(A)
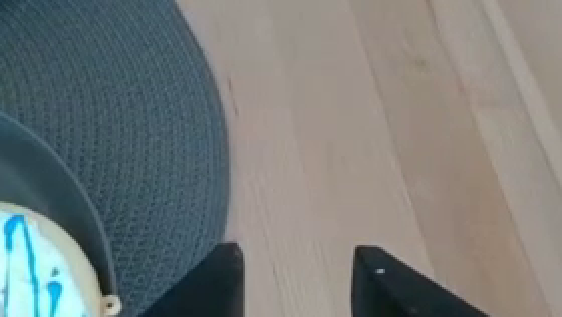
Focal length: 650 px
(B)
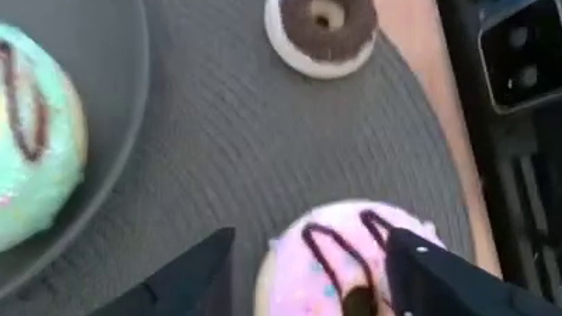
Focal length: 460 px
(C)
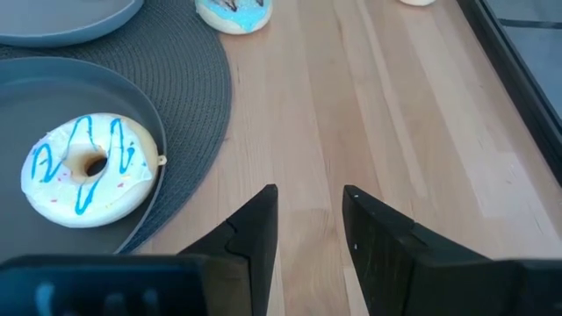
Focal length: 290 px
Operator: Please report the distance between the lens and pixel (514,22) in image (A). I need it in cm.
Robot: 38
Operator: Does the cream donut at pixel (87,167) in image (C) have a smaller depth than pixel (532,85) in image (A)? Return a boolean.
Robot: true
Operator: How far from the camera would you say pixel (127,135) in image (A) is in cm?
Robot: 28
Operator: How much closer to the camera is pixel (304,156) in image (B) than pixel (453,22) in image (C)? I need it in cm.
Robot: 19
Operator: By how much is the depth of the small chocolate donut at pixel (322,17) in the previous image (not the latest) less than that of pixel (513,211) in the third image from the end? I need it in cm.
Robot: 11
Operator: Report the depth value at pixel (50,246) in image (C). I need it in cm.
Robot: 19
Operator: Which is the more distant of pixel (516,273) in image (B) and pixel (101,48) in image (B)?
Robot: pixel (516,273) in image (B)
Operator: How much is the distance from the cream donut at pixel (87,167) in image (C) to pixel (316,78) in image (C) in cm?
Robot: 22
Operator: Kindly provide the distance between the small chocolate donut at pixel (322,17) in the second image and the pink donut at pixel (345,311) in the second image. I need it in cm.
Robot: 12
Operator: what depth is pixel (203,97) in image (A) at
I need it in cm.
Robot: 30
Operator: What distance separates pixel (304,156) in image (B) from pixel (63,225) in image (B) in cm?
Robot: 10
